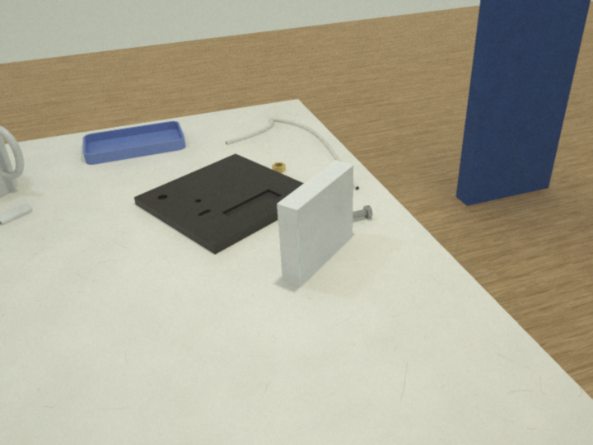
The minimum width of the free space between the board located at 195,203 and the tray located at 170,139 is 3.5 inches.
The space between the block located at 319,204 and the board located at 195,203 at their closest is 2.6 inches.
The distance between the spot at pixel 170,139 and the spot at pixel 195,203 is 8.8 inches.
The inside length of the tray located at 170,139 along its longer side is 5.4 inches.
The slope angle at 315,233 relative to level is 90 degrees.
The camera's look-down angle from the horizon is 32 degrees.
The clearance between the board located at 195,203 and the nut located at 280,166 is 0.3 inches.
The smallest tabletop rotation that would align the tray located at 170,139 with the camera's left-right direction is 18 degrees.
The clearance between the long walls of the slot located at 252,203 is 1.0 inches.
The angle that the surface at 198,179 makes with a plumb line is 90 degrees.
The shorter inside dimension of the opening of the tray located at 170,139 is 2.9 inches.
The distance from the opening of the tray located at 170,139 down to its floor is 0.5 inches.
